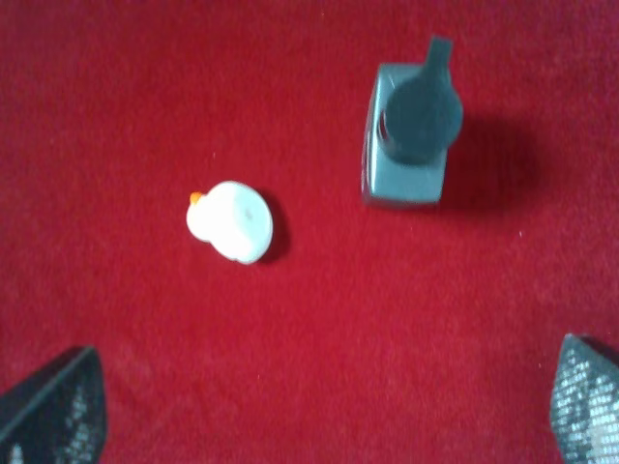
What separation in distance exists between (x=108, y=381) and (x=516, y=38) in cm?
33.9

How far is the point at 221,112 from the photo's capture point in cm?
37.9

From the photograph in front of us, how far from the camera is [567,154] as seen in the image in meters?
0.371

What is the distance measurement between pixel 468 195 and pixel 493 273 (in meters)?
0.051

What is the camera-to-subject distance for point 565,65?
1.219ft

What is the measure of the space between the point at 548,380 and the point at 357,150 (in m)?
0.188

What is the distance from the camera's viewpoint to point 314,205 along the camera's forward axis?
37.7 cm

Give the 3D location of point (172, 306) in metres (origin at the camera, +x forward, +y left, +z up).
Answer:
(0.381, 0.090, -0.048)

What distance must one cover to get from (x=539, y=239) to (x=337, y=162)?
0.445 feet

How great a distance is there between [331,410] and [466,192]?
163 mm

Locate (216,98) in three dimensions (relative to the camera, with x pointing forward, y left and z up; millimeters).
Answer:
(379, 61, 87)

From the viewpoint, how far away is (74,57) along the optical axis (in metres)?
0.383

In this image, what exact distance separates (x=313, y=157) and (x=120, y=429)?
21.5cm

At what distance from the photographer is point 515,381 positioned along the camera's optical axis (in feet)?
1.226

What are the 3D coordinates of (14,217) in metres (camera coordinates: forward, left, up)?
(0.384, 0.191, 0.010)

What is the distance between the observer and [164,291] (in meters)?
0.381

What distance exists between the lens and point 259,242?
353 millimetres

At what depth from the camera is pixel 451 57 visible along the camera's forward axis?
37.4cm
